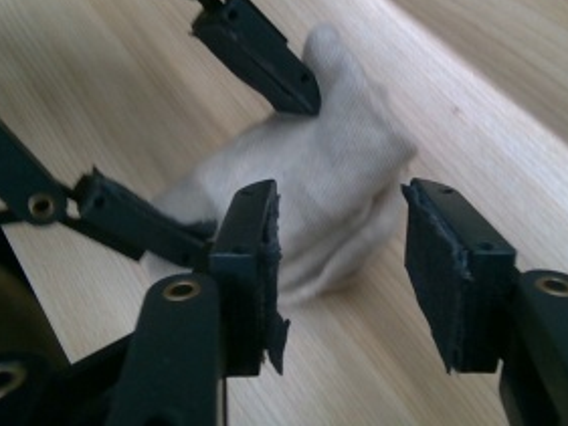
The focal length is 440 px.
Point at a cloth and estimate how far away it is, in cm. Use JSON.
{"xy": [334, 156], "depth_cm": 10.4}
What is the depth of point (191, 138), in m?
0.170
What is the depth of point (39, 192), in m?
0.096
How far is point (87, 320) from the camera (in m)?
0.155
